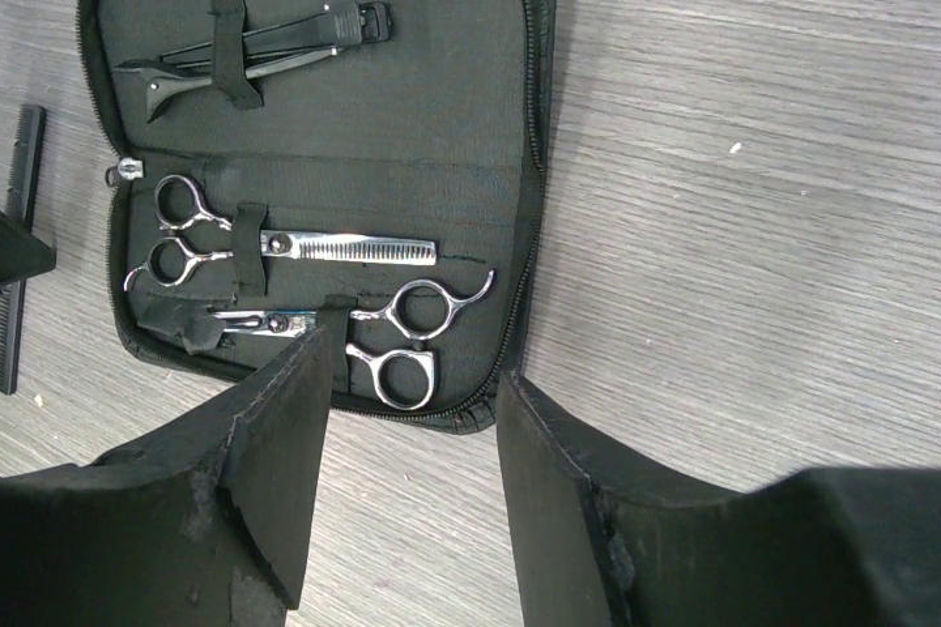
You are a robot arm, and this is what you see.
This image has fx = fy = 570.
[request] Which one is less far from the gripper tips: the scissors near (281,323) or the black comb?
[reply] The scissors
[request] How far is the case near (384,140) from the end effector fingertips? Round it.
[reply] 0.12 metres
